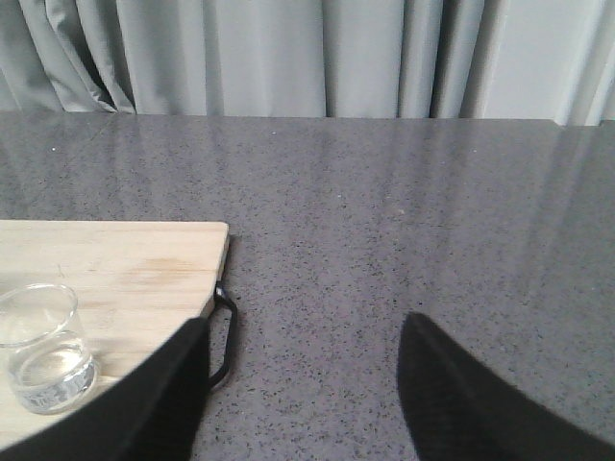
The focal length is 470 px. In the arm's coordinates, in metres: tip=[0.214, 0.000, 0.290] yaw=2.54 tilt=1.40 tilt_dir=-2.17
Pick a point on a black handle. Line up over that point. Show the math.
Black handle: pixel (222, 337)
Where the gripper would land: below the picture
Error right in the picture ≈ -0.071 m
Error up in the picture ≈ 0.174 m
Picture right, in the arm's axes = (cos(yaw), sin(yaw)) = (cos(2.54), sin(2.54)) = (-0.824, 0.566)
Picture up, in the arm's axes = (-sin(yaw), cos(yaw)) = (-0.566, -0.824)
Move = error right * picture right + error up * picture up = -0.071 * (-0.824, 0.566) + 0.174 * (-0.566, -0.824) = (-0.040, -0.184) m
Target = tip + move = (0.214, 0.000) + (-0.040, -0.184) = (0.174, -0.184) m
Distance to move = sqrt((-0.040)^2 + (-0.184)^2) = 0.188 m
Lined up already (within 0.02 m)? 0.188 >= 0.02, so no
